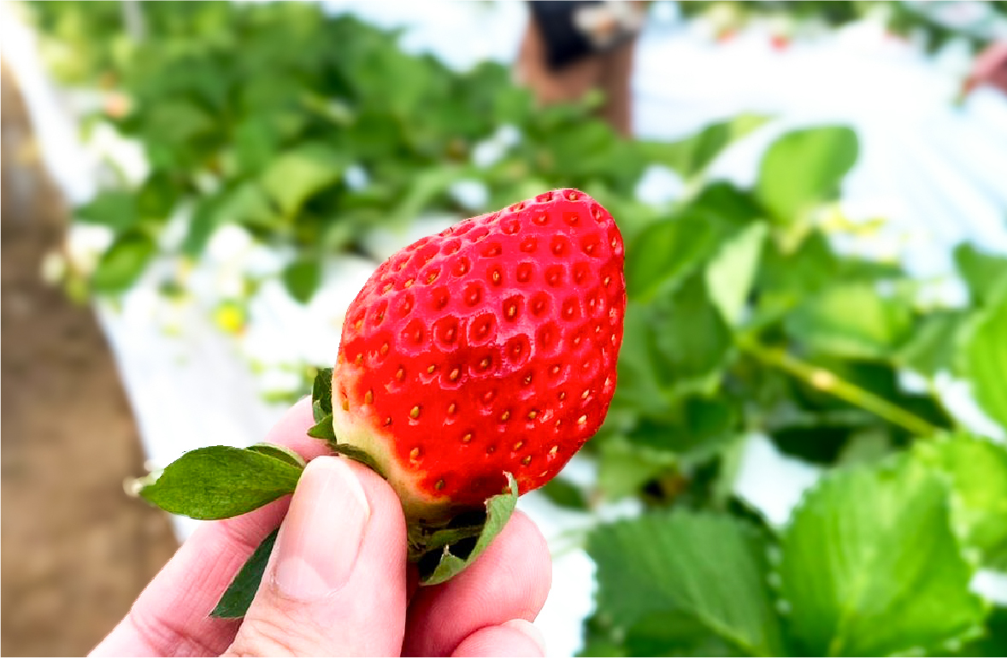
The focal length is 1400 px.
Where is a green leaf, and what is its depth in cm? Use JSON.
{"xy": [220, 482], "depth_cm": 20.5}
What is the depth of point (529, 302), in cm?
21.5
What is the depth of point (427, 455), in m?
0.22
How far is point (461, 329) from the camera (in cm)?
21.2
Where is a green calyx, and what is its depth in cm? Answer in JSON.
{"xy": [279, 477], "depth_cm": 21.3}
